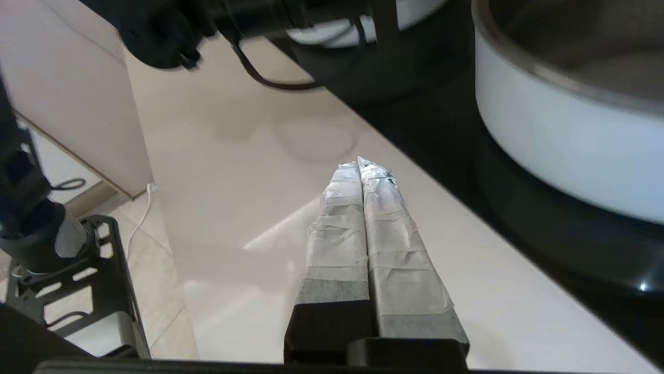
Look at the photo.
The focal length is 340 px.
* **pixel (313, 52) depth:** 54.1 cm
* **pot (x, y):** (560, 140)
